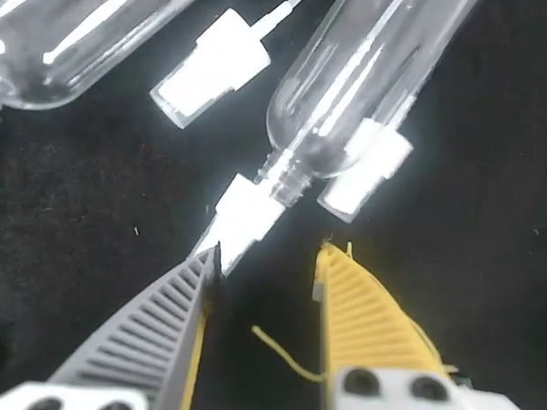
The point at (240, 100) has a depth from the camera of 17 cm.
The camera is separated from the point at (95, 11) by 12 cm.
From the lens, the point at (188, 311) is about 11 cm away.
